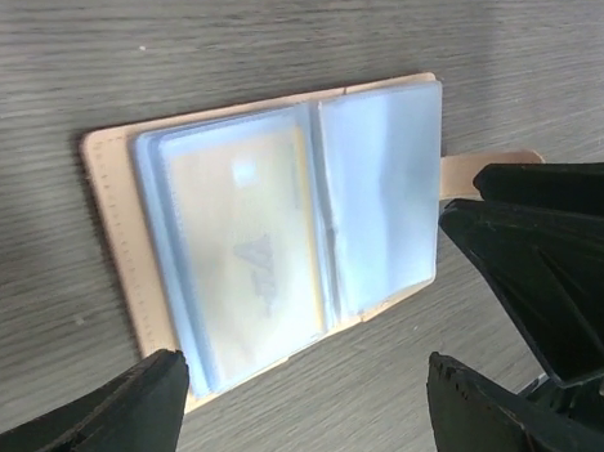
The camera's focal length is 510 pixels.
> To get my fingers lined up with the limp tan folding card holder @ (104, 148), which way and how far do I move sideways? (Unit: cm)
left by 6
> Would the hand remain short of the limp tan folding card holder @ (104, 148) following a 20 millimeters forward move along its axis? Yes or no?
yes
